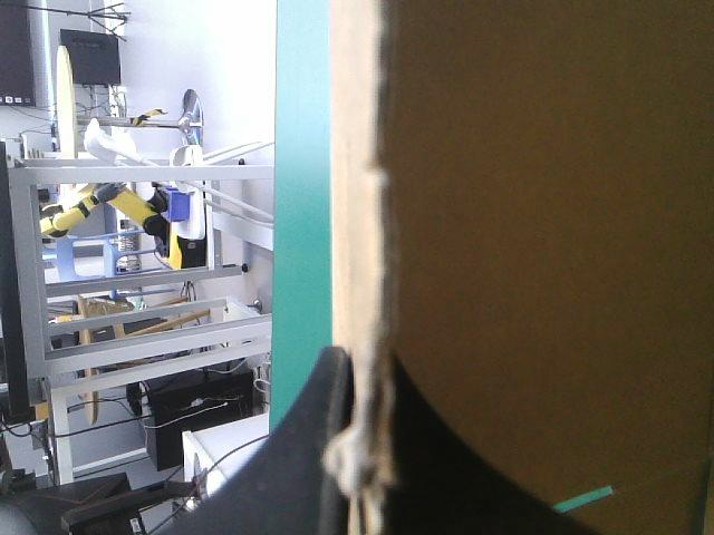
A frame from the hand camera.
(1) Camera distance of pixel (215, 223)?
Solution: 3.002 meters
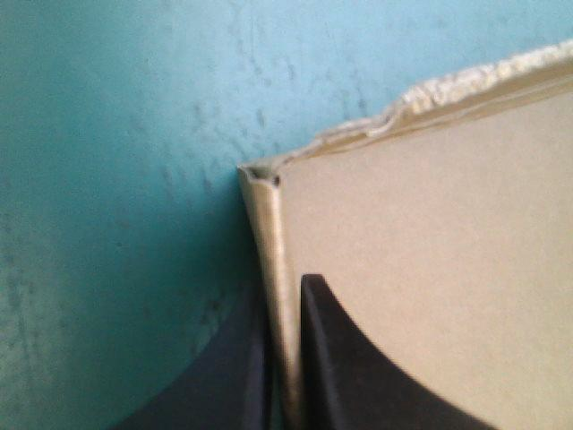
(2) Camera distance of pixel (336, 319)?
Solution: 0.092 meters
